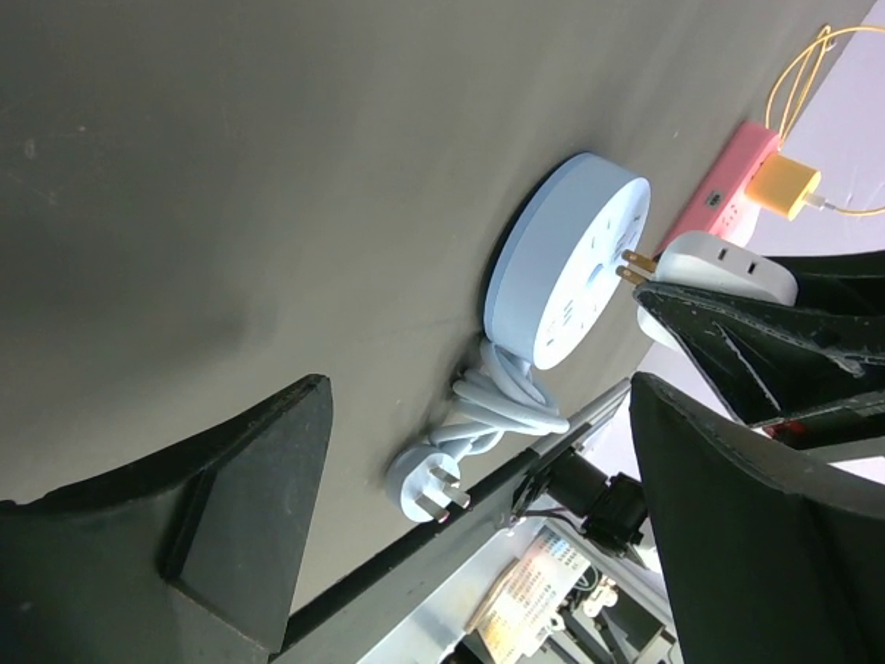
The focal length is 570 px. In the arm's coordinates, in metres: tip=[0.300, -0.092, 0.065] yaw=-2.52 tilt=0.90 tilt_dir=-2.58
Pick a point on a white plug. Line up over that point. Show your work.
White plug: pixel (717, 266)
Spot straight below the gripper: (341, 290)
Error right in the picture ≈ 0.122 m
Error up in the picture ≈ -0.043 m (measured parallel to the ground, though from here the point appears above the landing spot)
Picture right, in the arm's axes = (cos(yaw), sin(yaw)) = (cos(-2.52), sin(-2.52)) = (-0.813, -0.582)
Picture up, in the arm's axes = (-sin(yaw), cos(yaw)) = (0.582, -0.813)
Move = error right × picture right + error up × picture up = 0.122 × (-0.813, -0.582) + (-0.043) × (0.582, -0.813) = (-0.124, -0.036) m
New position = tip + move = (0.300, -0.092) + (-0.124, -0.036) = (0.176, -0.128) m
Distance to move = √((-0.124)² + (-0.036)²) = 0.129 m
Lined up before the move (within 0.02 m)? 0.129 ≥ 0.02, so no
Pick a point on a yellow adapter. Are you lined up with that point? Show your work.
Yellow adapter: pixel (784, 185)
Spot straight below the gripper: (341, 290)
Error right in the picture ≈ 0.393 m
Error up in the picture ≈ -0.189 m (measured parallel to the ground, though from here the point appears above the landing spot)
Picture right, in the arm's axes = (cos(yaw), sin(yaw)) = (cos(-2.52), sin(-2.52)) = (-0.813, -0.582)
Picture up, in the arm's axes = (-sin(yaw), cos(yaw)) = (0.582, -0.813)
Move = error right × picture right + error up × picture up = 0.393 × (-0.813, -0.582) + (-0.189) × (0.582, -0.813) = (-0.430, -0.075) m
New position = tip + move = (0.300, -0.092) + (-0.430, -0.075) = (-0.130, -0.167) m
Distance to move = √((-0.430)² + (-0.075)²) = 0.436 m
Lined up (within 0.02 m)? 0.436 ≥ 0.02, so no
